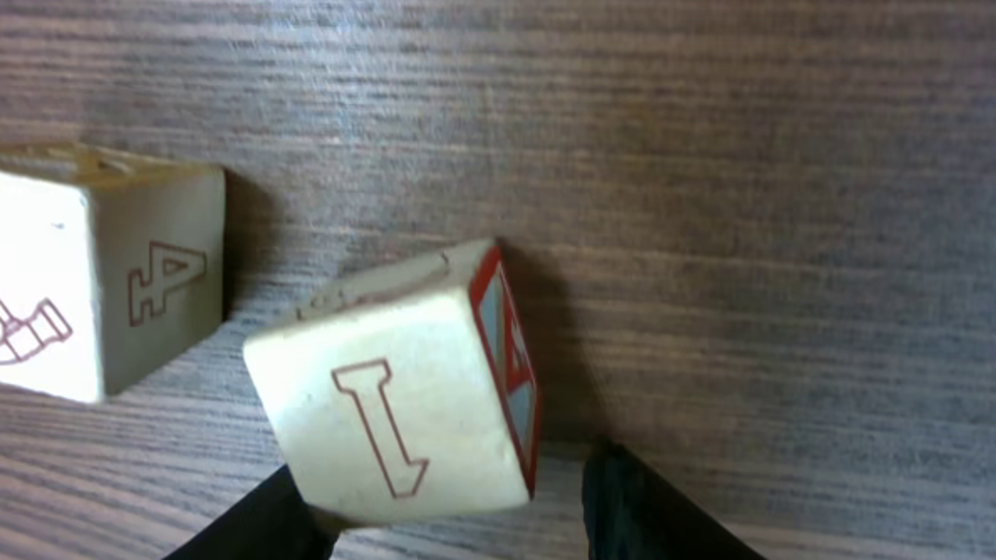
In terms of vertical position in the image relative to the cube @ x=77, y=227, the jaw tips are further down.
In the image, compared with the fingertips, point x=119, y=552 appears lower.
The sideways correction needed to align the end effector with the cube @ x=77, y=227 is 4.7 centimeters to the left.
